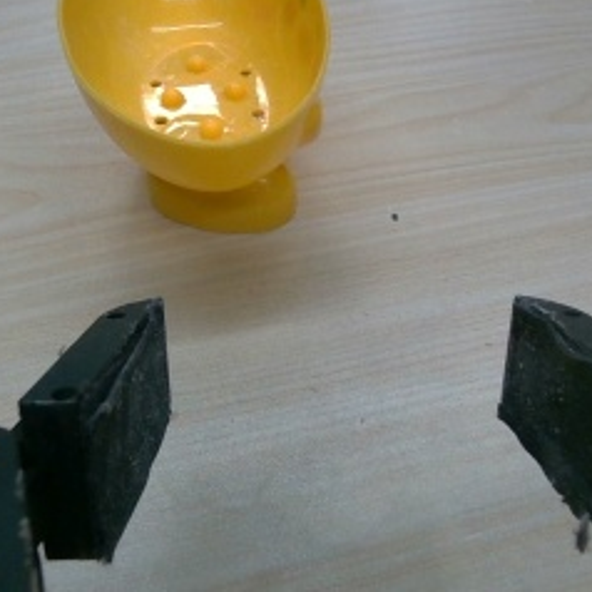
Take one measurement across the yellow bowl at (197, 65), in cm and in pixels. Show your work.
Real size ≈ 5.9 cm
Edges: (93, 113), (319, 113)
Size in the image = 319 - 93 = 226 px
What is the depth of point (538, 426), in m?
0.090
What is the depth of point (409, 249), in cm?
18.2
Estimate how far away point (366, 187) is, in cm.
19.8
